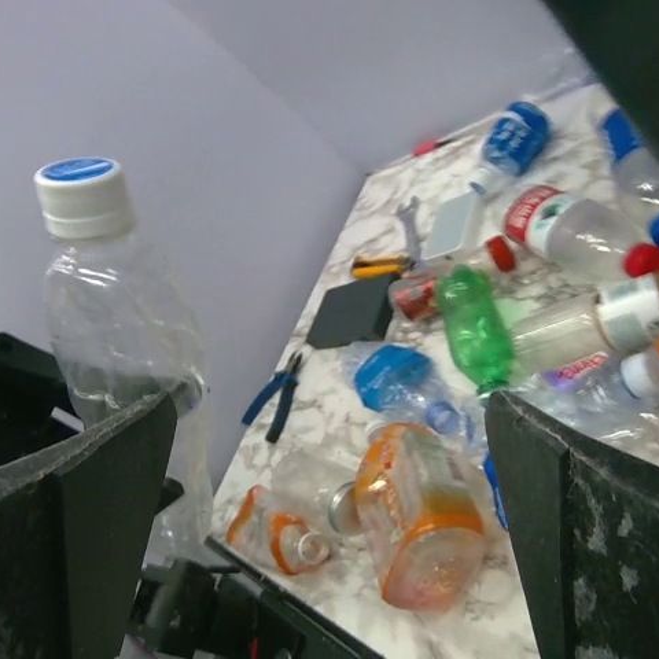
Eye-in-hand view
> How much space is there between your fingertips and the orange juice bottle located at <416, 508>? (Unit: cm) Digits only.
31.7
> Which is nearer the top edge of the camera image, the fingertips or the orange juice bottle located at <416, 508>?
the fingertips
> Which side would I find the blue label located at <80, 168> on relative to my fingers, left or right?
left
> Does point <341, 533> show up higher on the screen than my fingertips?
no
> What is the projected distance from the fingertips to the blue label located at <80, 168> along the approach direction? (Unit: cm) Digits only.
9.0
